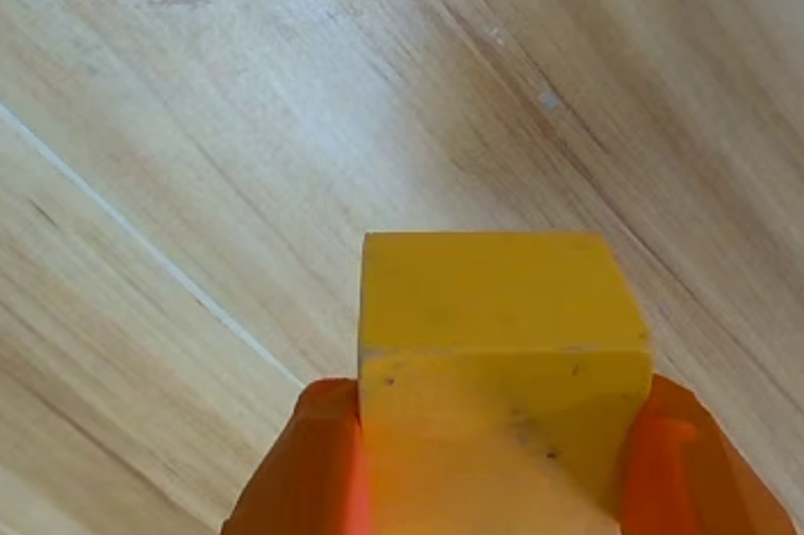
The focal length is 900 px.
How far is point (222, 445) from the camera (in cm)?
26.1
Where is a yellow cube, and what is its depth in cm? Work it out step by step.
Location: (504, 342)
Edges: (361, 394), (645, 394)
Size in the image = 645 - 361 = 284 px
True size ≈ 4.1 cm
Depth = focal length * true size / size in the image = 900 * 4.1 / 284 = 13.0 cm
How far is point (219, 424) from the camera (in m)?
0.257
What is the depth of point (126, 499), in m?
0.272
